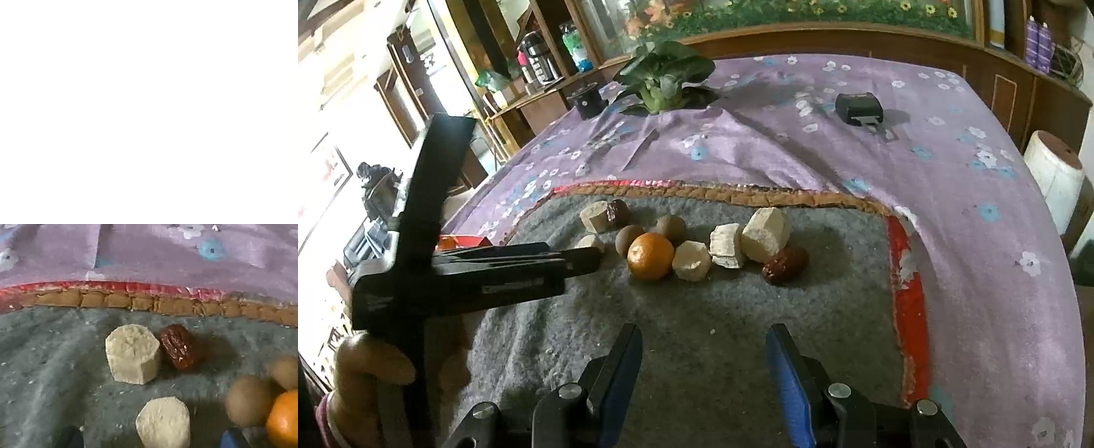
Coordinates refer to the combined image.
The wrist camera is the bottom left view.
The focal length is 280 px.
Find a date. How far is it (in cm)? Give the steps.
Location: (177, 347)
Opposite edges: (166, 326), (197, 366)
Size in the image = sqrt((197 - 166)^2 + (366 - 326)^2) = 51 px
True size ≈ 2.7 cm
Distance = focal length * true size / size in the image = 280 * 2.7 / 51 = 14.8 cm
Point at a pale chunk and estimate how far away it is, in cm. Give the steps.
Location: (163, 425)
Opposite edges: (135, 427), (190, 425)
Size in the image = sqrt((190 - 135)^2 + (427 - 425)^2) = 55 px
True size ≈ 2.5 cm
Distance = focal length * true size / size in the image = 280 * 2.5 / 55 = 12.7 cm
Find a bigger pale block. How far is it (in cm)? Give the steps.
Location: (131, 359)
Opposite edges: (129, 324), (138, 384)
Size in the image = sqrt((138 - 129)^2 + (384 - 324)^2) = 61 px
True size ≈ 3.2 cm
Distance = focal length * true size / size in the image = 280 * 3.2 / 61 = 14.7 cm
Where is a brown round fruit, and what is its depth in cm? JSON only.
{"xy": [247, 400], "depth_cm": 12.8}
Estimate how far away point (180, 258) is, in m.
0.21
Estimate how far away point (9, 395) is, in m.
0.14
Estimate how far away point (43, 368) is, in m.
0.15
